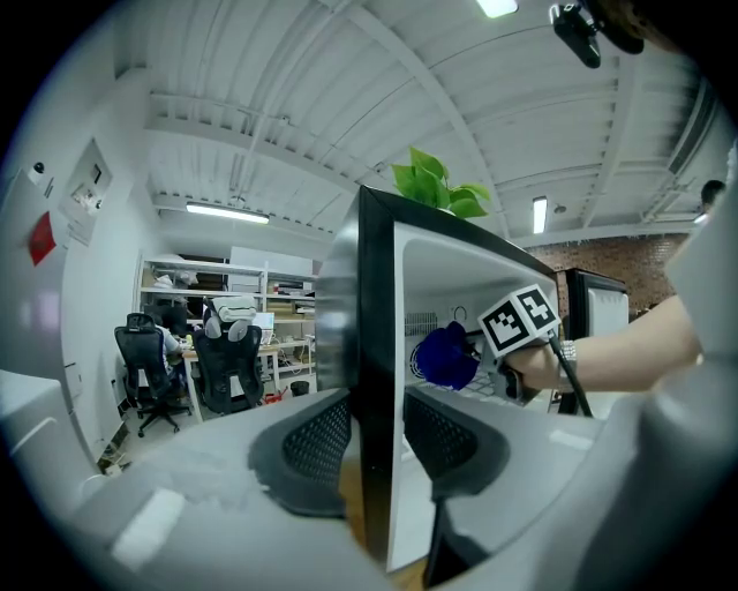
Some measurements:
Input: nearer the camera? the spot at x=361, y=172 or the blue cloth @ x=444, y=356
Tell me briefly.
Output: Closer: the blue cloth @ x=444, y=356
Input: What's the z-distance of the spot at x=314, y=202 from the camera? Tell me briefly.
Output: 260 cm.
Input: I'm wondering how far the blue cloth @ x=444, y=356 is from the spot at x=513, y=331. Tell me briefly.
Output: Around 14 cm, point to point.
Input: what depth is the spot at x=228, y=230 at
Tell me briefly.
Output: Approximately 280 cm.
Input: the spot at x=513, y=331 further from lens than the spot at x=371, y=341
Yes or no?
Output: yes
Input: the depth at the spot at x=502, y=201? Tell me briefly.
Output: It's 225 cm away.
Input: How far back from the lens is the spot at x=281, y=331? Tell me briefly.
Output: That's 319 cm.
